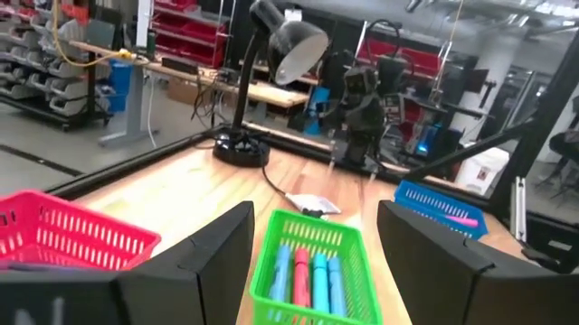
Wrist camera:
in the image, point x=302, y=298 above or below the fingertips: below
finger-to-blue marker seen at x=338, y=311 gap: 0.225 m
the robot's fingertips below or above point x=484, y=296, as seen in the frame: above
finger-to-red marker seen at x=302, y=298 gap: 0.219 m
